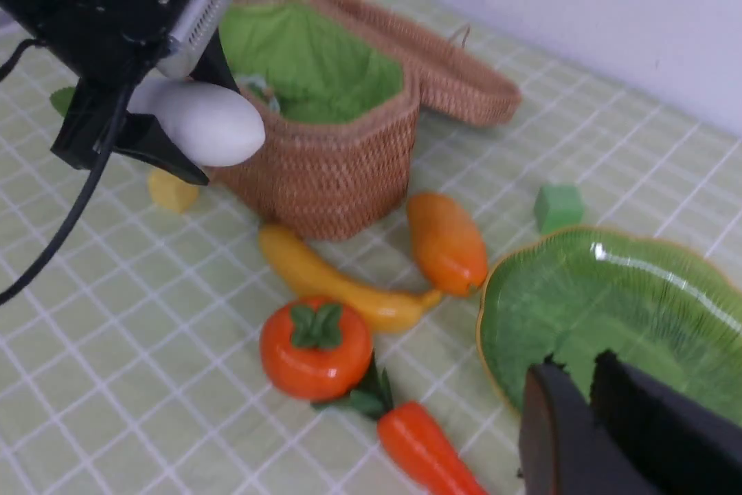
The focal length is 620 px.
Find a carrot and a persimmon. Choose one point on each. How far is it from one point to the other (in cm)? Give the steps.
Carrot: at (417, 445), depth ~ 44.1 cm
Persimmon: at (316, 341), depth ~ 46.0 cm
Difference across the image ~ 10.1 cm
Depth difference = 46.0 - 44.1 = 1.9 cm
Distance = sqrt(difference across the image**2 + depth difference**2) = sqrt(10.1**2 + 1.9**2) = 10.3 cm
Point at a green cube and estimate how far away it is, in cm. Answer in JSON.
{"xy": [557, 203], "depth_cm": 61.6}
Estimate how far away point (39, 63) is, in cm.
83.8
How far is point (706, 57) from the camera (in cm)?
71.1
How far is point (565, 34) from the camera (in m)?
0.818
